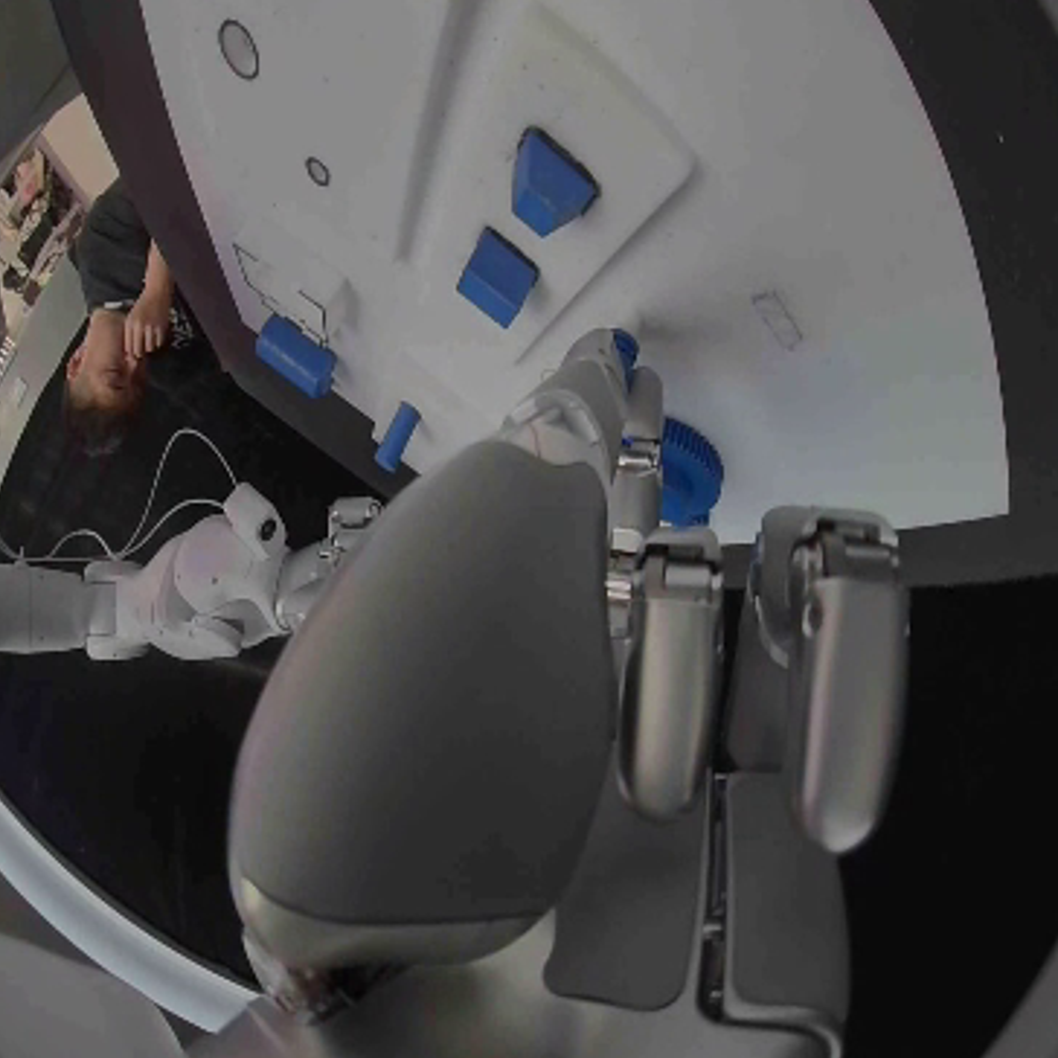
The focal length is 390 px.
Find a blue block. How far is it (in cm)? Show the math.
Pixel: (553, 187)
Edges: (517, 158), (575, 216)
Span in pixels = √((575 - 517)² + (216 - 158)²) = 82 px
Physical span ≈ 1.9 cm
Depth = focal length × physical span / span in pixels = 390 × 1.9 / 82 = 9.0 cm
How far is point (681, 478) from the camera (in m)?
0.164
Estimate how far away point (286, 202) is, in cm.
16.1
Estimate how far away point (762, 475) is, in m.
0.153
